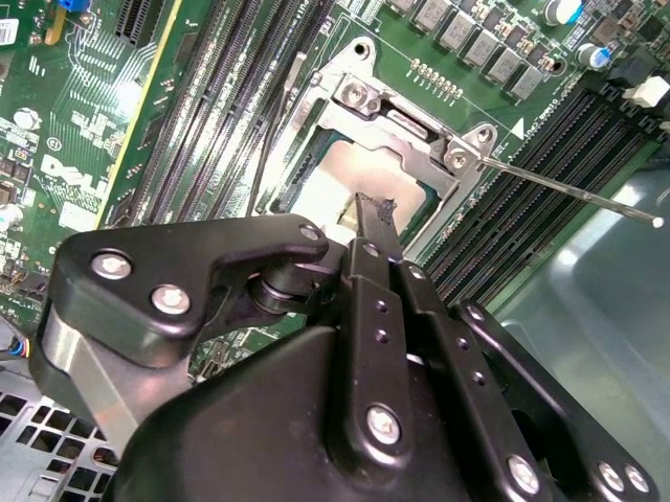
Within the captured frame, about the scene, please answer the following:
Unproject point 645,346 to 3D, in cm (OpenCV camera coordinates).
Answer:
(10.4, 3.3, 13.7)

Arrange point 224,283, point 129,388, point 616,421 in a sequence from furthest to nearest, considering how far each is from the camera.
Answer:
point 616,421, point 224,283, point 129,388

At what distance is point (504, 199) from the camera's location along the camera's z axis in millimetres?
169

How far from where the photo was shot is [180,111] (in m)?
0.148

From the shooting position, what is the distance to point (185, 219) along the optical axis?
0.170 m

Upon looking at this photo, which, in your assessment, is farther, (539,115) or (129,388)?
(539,115)

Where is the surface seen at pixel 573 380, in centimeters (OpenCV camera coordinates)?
(8.9, 4.9, 15.2)

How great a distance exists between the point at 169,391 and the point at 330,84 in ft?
0.377

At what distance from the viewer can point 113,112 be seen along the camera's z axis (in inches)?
5.92

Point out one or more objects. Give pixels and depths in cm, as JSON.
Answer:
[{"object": "thin locking lever", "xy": [571, 192], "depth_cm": 11.4}, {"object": "cpu", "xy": [345, 173], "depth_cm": 15.6}]

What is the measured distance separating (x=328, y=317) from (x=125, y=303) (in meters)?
0.051

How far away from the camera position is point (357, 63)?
0.465 ft

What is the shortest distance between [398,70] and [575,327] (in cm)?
12.0

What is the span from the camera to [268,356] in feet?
0.246

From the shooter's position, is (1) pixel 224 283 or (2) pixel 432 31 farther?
(2) pixel 432 31

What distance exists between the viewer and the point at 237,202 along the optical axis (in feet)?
0.548

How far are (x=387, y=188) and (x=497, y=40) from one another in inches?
2.43

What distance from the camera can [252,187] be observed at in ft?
0.537
